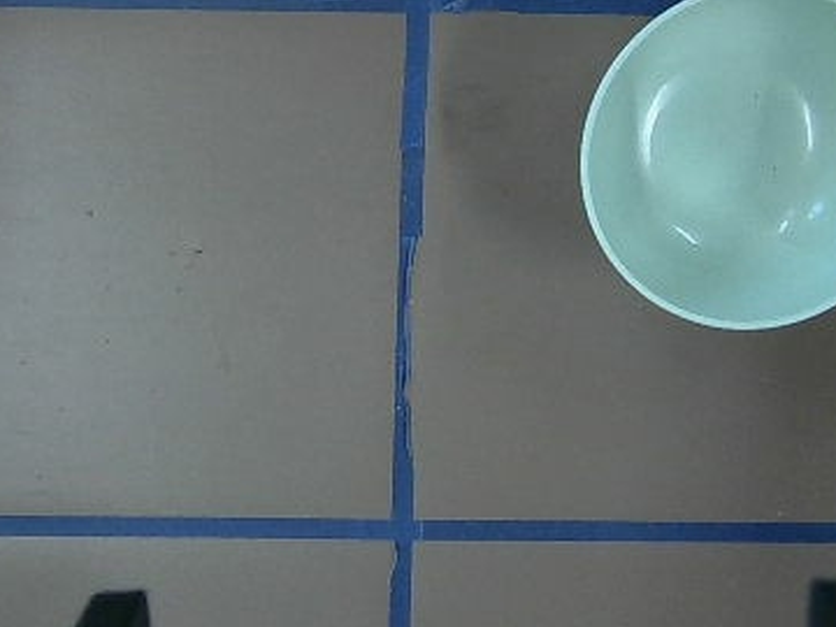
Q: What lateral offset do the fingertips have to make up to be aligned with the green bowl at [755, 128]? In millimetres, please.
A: Right 143 mm.
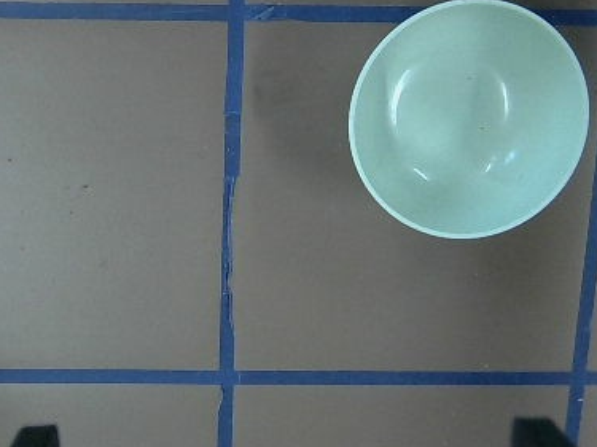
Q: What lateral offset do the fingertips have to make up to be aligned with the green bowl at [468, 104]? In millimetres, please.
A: Right 138 mm.
